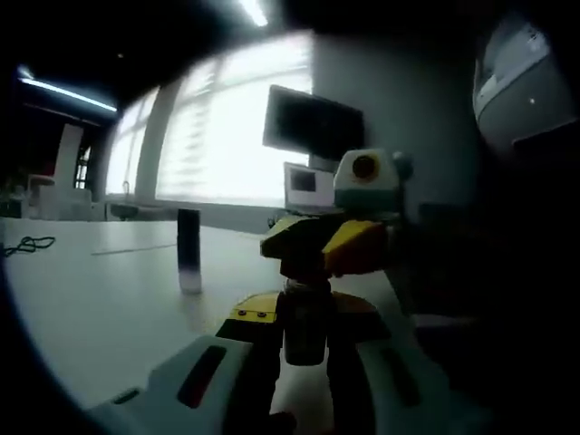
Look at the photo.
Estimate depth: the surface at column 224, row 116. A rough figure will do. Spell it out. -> one hundred fifty-four centimetres
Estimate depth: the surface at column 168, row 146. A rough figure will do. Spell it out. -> one hundred seventy-six centimetres
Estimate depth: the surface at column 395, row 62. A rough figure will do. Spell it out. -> one hundred nine centimetres
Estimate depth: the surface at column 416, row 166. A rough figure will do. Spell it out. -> one hundred five centimetres
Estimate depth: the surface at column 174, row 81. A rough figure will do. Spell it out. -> one hundred eighty-nine centimetres
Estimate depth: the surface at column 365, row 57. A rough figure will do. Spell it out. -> one hundred seventeen centimetres
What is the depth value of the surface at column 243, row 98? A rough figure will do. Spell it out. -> one hundred fifty centimetres
